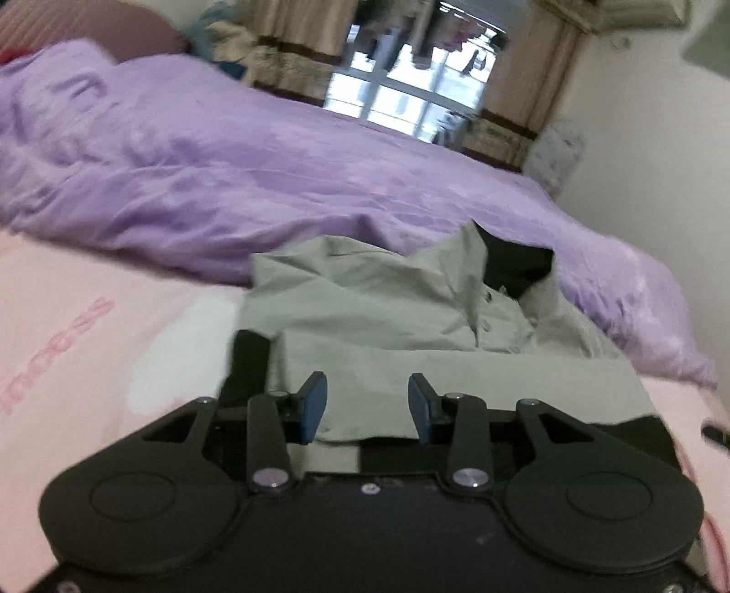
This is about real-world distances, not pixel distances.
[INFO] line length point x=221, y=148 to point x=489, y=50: 312.3 cm
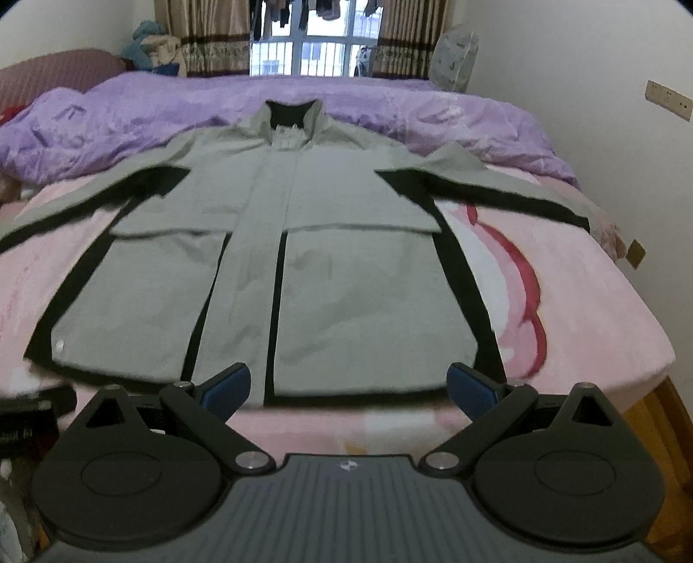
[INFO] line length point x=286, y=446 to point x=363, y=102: 87.6 cm
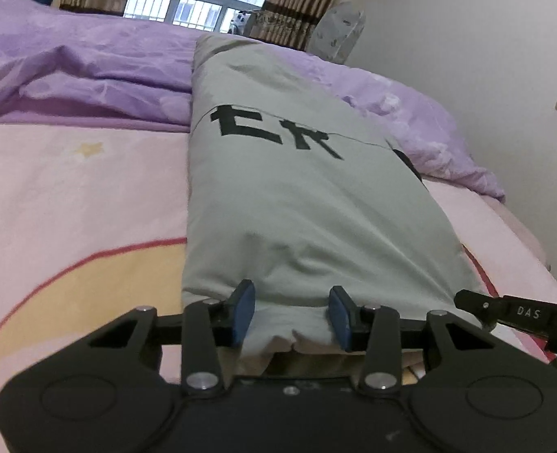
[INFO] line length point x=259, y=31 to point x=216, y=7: 156.9 cm
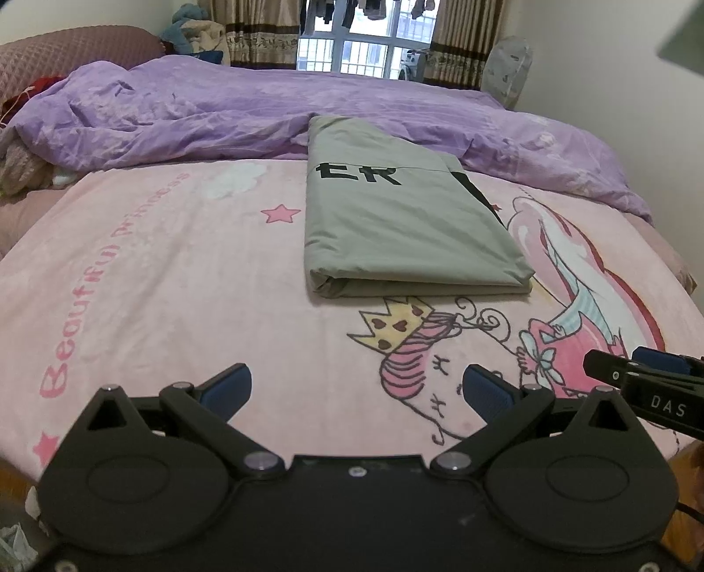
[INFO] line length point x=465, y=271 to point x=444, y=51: 257.9 cm
